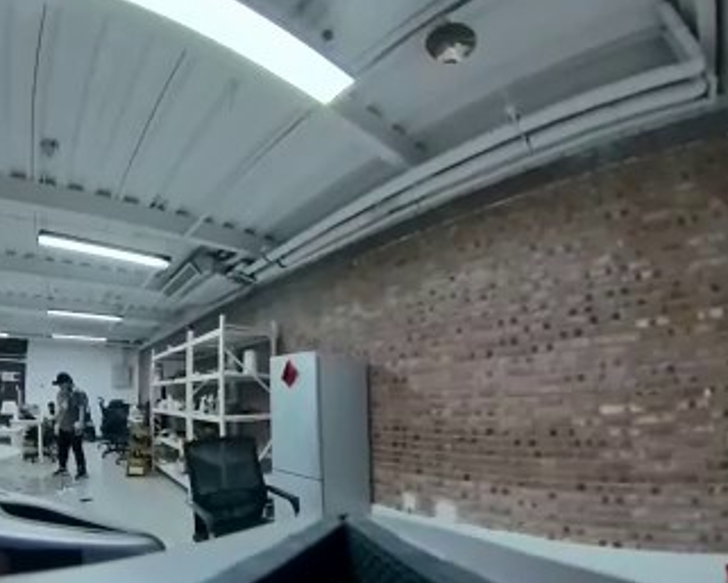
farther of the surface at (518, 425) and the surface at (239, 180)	The surface at (239, 180).
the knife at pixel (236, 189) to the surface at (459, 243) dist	Not visible.
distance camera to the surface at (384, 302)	2.54 m.
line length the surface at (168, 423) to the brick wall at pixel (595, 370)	5.21 m.
